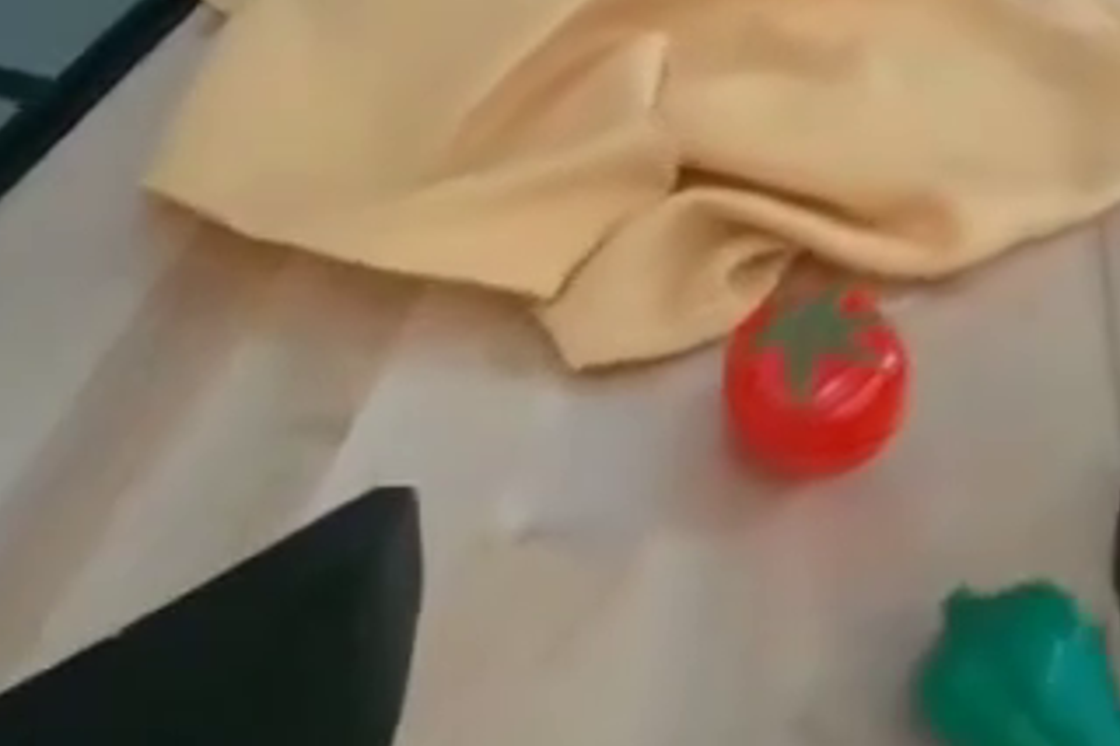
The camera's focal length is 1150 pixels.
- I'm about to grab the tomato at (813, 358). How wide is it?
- 2.0 in.
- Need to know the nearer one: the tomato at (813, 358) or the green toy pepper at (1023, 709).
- The green toy pepper.
